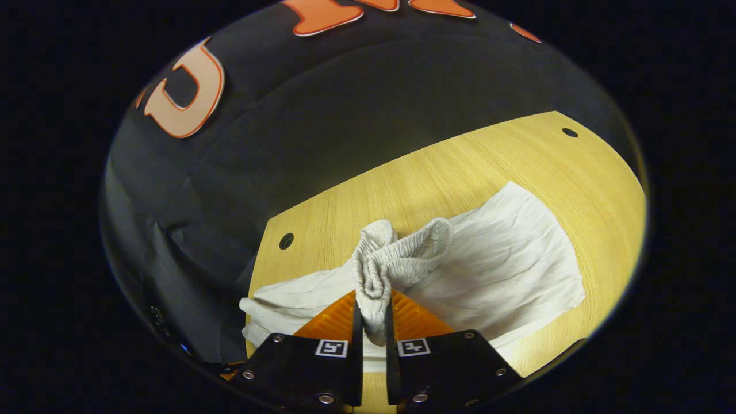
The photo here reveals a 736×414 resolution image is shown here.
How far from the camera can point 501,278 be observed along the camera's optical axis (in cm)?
17.5

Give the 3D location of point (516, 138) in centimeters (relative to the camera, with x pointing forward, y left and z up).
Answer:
(36.0, -42.1, 23.7)

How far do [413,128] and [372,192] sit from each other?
23.0cm

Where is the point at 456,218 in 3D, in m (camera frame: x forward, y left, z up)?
(0.277, -0.143, -0.012)

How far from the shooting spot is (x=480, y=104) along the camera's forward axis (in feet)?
1.21

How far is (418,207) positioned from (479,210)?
133mm

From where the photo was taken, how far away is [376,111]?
399 millimetres

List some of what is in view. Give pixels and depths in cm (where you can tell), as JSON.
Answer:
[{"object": "trousers", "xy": [506, 270], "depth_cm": 17.8}, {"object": "bunched elastic waist", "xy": [397, 259]}, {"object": "counter", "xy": [460, 172], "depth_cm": 37.4}]

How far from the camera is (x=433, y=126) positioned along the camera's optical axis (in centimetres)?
43.6

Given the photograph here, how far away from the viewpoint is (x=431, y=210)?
0.34 metres

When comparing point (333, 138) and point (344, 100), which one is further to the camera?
point (333, 138)

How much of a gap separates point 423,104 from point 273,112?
383 millimetres

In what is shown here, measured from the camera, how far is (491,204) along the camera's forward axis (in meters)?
0.25

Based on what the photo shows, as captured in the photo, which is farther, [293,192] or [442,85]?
[293,192]

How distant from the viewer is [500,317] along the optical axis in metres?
0.14

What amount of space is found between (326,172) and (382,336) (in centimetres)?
50.7

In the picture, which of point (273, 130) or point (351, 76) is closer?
point (351, 76)

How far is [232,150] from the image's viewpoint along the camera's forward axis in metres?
0.40
